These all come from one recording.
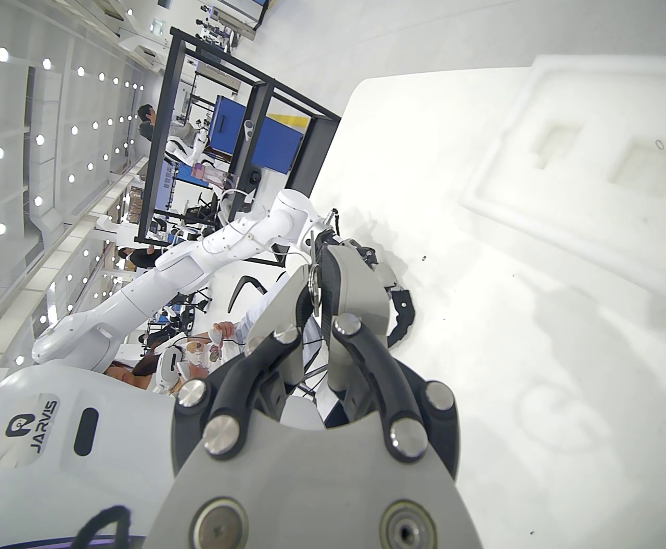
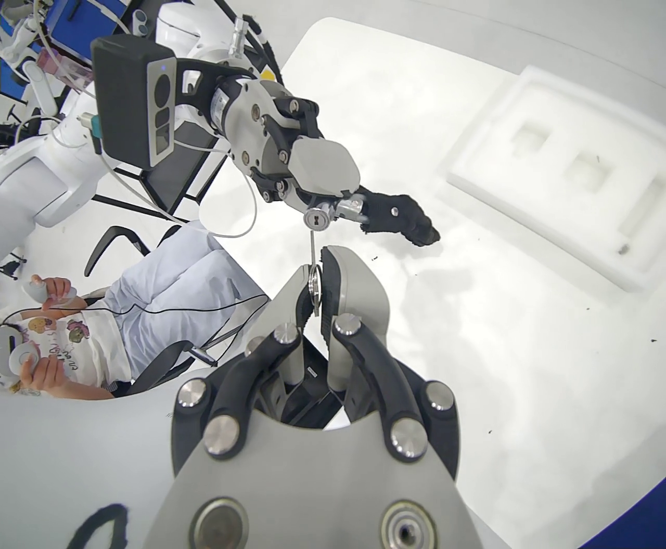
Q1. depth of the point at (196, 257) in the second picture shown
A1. 785 mm, roughly.

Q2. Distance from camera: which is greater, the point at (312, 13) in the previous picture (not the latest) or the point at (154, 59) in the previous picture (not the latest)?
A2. I think the point at (154, 59) in the previous picture (not the latest).

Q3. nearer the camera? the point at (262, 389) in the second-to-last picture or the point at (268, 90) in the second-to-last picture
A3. The point at (262, 389) in the second-to-last picture is closest.

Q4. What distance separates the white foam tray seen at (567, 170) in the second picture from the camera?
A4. About 328 mm from the camera.

